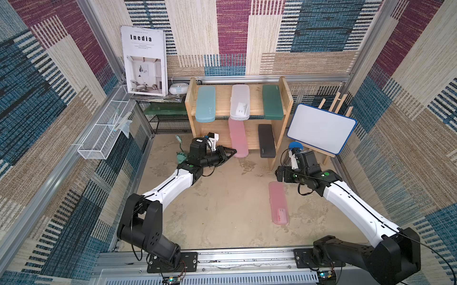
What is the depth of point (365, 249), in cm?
50.8
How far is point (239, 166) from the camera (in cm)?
105.5
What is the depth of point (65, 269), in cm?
61.4
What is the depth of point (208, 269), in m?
0.740
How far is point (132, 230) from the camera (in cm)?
45.1
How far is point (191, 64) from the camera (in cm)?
91.3
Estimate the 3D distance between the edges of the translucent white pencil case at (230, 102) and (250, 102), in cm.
7.6
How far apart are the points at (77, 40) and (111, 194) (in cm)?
65.1
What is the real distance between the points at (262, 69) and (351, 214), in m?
0.764
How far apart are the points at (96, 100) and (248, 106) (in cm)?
65.2
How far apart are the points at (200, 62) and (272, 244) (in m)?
0.925
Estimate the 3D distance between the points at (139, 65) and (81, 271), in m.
0.851
